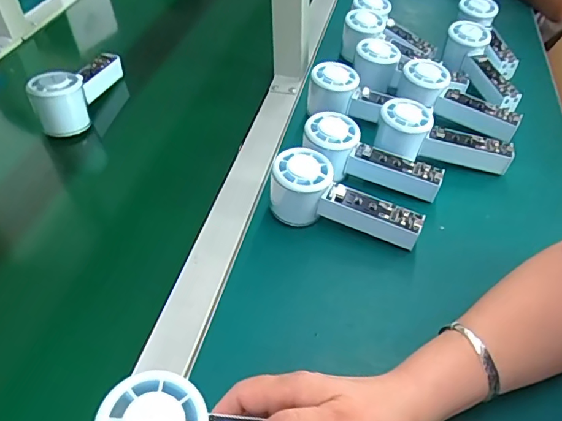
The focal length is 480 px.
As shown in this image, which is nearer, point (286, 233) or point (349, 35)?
point (286, 233)

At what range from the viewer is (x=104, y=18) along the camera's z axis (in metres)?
1.060

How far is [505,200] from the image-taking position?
0.519 metres

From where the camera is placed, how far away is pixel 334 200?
0.456m

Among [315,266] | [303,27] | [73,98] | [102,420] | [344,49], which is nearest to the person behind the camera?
[102,420]

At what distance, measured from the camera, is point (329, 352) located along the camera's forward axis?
1.277 ft

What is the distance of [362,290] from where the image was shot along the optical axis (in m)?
0.430

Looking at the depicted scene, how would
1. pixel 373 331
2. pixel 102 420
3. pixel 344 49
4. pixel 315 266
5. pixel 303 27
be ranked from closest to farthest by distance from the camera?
pixel 102 420 → pixel 373 331 → pixel 315 266 → pixel 303 27 → pixel 344 49

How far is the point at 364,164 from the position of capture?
501mm

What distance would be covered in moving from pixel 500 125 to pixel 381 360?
1.119 feet

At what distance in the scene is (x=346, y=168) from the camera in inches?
20.17

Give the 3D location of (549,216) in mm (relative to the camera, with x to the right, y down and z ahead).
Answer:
(300, 7, 515)

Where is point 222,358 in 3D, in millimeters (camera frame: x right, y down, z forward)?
(-47, 121, 396)

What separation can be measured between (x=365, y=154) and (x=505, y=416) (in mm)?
275

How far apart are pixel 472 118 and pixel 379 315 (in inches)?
11.89

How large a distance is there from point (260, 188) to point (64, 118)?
245 millimetres

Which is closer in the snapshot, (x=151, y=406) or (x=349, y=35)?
(x=151, y=406)

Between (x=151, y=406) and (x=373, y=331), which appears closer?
(x=151, y=406)

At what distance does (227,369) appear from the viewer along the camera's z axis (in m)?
0.392

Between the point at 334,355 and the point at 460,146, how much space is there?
0.281 m

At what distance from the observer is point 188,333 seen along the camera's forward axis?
1.333 feet

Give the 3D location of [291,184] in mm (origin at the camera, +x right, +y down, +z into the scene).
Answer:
(10, -24, 441)

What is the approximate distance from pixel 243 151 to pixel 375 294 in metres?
0.233
